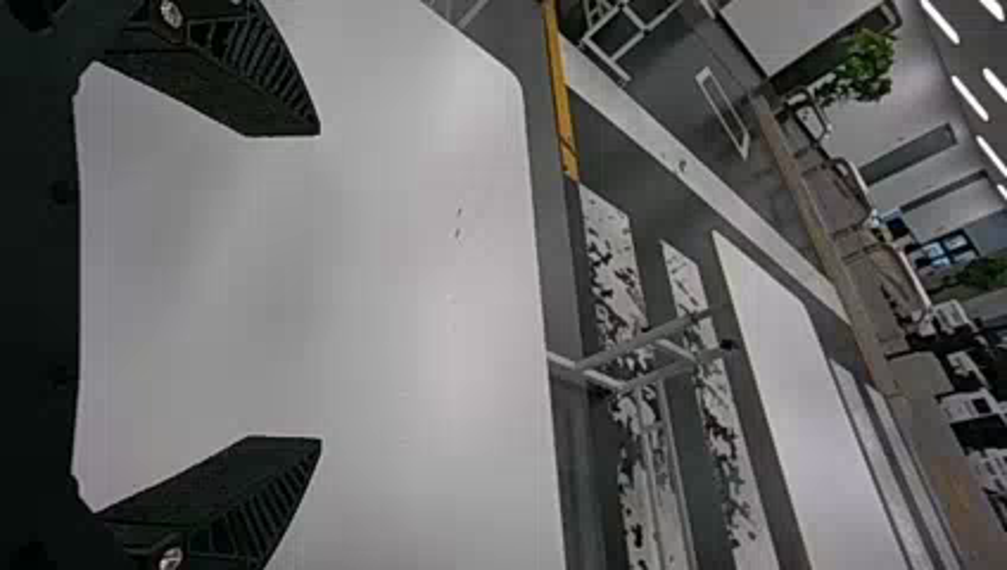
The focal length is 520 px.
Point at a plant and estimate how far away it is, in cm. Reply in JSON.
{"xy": [858, 81], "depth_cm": 725.3}
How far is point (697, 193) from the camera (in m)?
3.884
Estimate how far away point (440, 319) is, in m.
0.553
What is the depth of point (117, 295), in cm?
35.4
